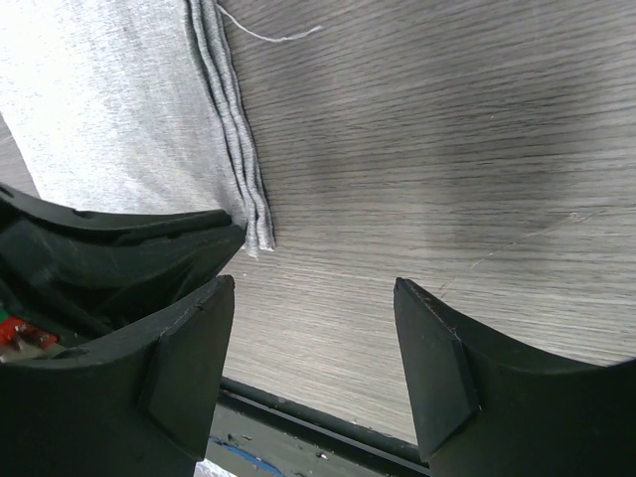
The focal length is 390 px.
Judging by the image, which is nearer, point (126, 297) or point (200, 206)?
point (126, 297)

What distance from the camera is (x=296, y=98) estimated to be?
0.17 metres

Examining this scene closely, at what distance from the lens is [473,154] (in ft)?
0.46

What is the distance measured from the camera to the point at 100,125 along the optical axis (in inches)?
10.20

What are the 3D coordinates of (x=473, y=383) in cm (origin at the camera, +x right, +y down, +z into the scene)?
(2.9, 2.7, 7.3)

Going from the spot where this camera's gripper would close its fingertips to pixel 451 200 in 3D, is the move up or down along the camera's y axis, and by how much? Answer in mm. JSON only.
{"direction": "up", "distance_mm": 33}

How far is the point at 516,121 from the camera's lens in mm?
129

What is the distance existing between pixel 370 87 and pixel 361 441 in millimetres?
230

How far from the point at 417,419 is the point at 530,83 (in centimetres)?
11.0

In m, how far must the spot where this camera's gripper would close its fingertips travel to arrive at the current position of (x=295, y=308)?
0.09

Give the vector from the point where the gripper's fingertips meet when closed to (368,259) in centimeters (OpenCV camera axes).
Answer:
(2.6, -0.7, 4.0)

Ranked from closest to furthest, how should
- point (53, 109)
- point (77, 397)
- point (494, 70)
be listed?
point (77, 397) → point (494, 70) → point (53, 109)

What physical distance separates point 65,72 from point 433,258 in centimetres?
26.3

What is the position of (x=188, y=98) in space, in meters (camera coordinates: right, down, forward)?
(-0.069, -0.073, 0.204)

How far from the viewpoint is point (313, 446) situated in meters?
0.30

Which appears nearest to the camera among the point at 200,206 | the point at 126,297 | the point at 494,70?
the point at 494,70

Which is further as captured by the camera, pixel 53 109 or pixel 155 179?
pixel 53 109

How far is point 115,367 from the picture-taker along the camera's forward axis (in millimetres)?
63

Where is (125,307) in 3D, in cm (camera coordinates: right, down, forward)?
(-8.0, 2.9, 16.0)

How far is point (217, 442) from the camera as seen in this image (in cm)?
39.9

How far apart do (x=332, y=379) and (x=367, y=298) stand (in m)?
0.08

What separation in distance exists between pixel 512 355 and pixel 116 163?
0.894 ft

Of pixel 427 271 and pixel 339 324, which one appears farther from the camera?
pixel 339 324

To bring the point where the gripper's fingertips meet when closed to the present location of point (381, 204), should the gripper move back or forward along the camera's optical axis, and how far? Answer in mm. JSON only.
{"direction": "forward", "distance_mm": 22}

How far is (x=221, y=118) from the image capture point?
0.20 m

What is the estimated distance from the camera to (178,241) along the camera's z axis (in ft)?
0.58

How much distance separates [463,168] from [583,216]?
0.04 m
